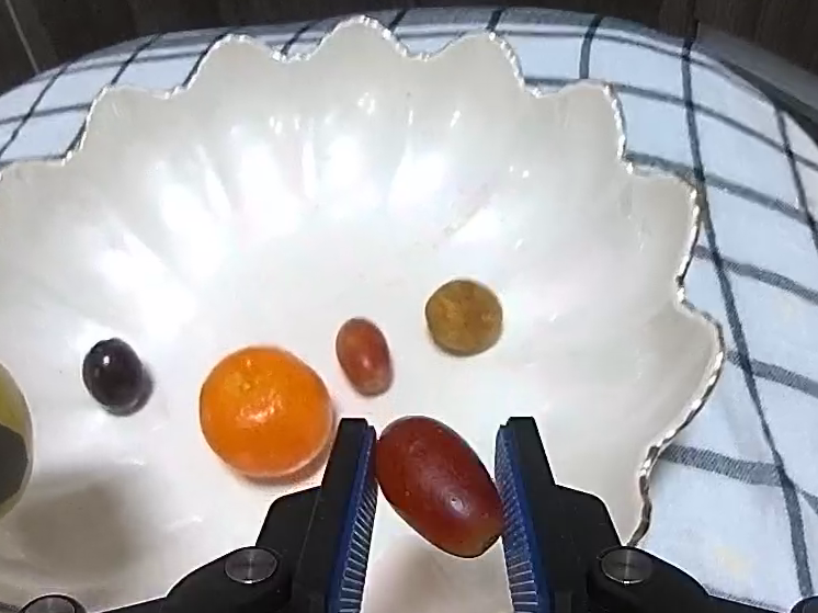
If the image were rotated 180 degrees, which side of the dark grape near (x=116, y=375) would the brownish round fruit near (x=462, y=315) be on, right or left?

left

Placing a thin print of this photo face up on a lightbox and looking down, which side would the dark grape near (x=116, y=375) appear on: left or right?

left

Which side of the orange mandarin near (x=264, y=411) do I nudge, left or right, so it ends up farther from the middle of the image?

right

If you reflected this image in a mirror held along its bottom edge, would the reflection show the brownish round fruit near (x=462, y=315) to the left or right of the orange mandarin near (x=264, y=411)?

right

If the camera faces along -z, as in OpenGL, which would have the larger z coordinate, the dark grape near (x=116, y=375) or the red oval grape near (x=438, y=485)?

the red oval grape

